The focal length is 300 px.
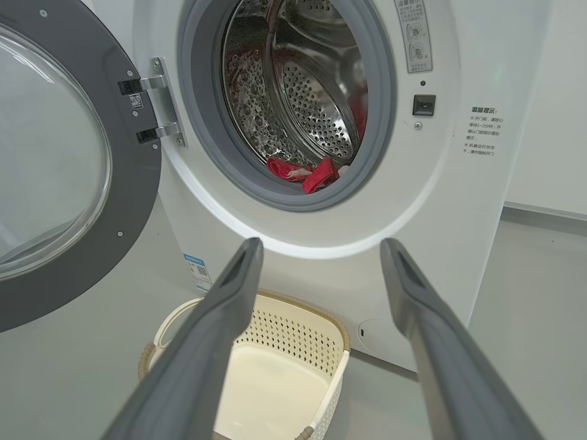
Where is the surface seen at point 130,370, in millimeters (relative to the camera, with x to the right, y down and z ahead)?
(-325, 299, 591)

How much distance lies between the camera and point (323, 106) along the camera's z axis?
30.40 inches

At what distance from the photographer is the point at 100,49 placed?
41.0 centimetres

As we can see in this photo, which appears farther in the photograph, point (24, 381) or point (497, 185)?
point (24, 381)

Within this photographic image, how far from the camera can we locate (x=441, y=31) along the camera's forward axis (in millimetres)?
278

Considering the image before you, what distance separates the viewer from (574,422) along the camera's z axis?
16.31 inches

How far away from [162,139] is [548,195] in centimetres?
96.1

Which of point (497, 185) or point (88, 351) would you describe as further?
point (88, 351)

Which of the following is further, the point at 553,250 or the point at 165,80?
the point at 553,250

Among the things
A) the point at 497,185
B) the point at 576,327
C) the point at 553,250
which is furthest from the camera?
the point at 553,250

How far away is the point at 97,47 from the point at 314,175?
333 mm

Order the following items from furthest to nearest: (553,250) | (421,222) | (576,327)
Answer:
(553,250), (576,327), (421,222)

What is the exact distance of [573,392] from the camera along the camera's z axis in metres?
0.454

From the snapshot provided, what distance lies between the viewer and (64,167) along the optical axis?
399mm

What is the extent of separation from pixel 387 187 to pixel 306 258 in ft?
0.577

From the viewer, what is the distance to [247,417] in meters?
0.485

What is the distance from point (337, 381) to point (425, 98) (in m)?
0.347

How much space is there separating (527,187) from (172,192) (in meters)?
0.910

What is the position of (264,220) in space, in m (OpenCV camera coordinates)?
(-0.050, 0.000, 0.519)

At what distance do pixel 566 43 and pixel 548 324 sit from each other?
0.614m

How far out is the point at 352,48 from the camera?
65.7 centimetres

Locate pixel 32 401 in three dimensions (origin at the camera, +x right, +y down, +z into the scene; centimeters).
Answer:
(-49.4, 34.1, 54.6)

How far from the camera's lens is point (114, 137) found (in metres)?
0.437
